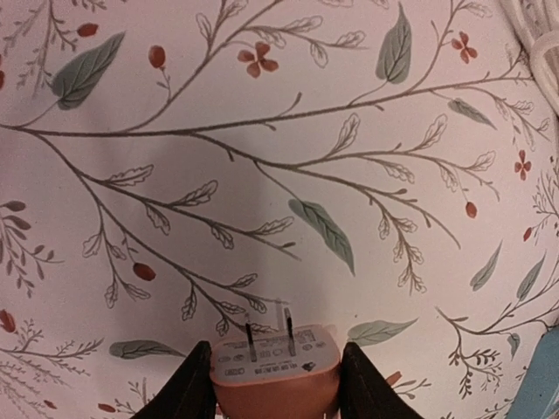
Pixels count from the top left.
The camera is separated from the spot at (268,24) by 3.4 inches.
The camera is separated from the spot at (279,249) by 3.9 inches.
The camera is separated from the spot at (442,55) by 3.8 inches.
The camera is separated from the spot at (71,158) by 3.3 inches.
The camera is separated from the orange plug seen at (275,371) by 3.0 inches.
